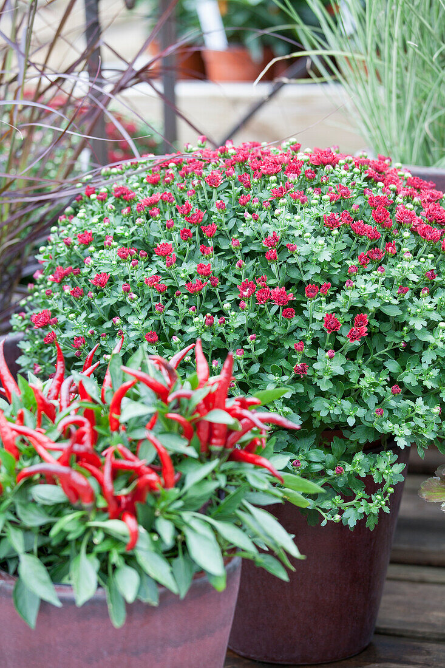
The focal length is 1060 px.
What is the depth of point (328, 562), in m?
1.11
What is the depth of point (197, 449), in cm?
87.7
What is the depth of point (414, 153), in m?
1.52
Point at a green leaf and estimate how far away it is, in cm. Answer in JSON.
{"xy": [37, 579], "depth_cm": 80.8}
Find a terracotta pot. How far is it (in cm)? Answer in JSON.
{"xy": [317, 590], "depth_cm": 111.3}
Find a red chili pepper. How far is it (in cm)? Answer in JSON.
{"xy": [221, 401], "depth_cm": 87.6}
